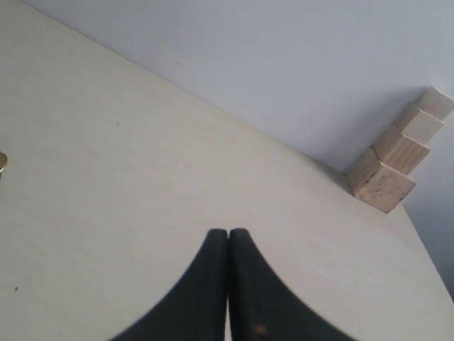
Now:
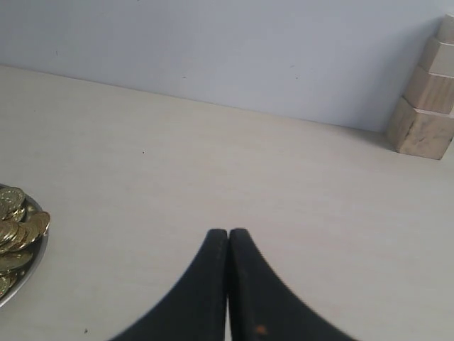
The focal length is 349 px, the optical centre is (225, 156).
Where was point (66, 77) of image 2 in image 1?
[56, 22]
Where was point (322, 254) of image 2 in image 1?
hidden
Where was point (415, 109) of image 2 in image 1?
[380, 162]
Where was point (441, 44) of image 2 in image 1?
[420, 111]
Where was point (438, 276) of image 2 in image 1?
[363, 319]
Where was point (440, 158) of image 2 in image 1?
[387, 212]
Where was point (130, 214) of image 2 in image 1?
[90, 181]
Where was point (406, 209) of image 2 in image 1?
[349, 250]
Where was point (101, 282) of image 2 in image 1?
[44, 242]
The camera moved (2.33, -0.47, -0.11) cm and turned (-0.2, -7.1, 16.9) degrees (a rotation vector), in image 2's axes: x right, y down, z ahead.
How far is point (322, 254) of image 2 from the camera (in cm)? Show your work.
Same point in image 1: hidden, so can't triangulate
Estimated depth ≈ 37.6 cm
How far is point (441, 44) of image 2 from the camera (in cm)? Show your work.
Same point in image 1: (420, 111)
Lens distortion: small
Corrected for the turn = (420, 111) rotated by (0.2, 7.1, -16.9) degrees = (457, 40)
Shift in x = 457 − 441 = 16 px
Pixels from centre = 457 − 225 = 232 px
Depth = (focal length × move right − pixels from centre × move ahead) ÷ shift = (349 × 2.33 − 232 × (-0.11)) ÷ 16 = (813.17 − (-25.52)) ÷ 16 = 838.69 ÷ 16 = 52.4 cm
